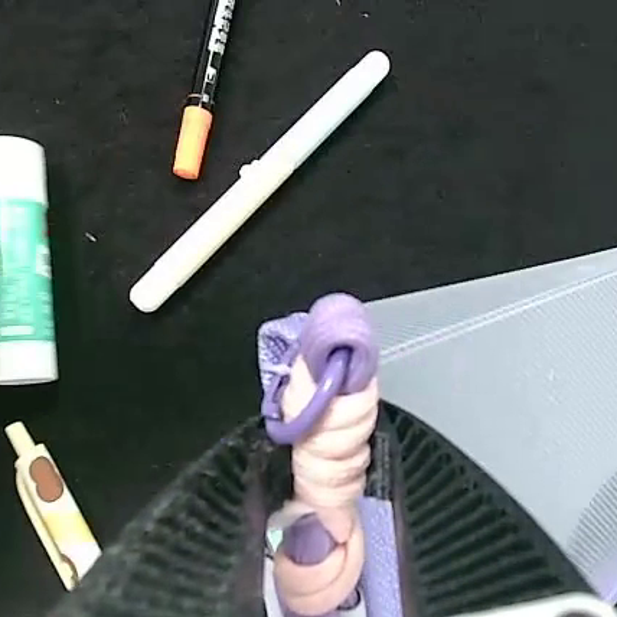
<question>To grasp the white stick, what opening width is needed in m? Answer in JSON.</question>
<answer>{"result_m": 0.015}</answer>
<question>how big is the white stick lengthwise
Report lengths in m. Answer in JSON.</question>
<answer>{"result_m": 0.147}</answer>
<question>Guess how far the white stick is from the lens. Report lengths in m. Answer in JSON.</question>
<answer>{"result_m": 0.257}</answer>
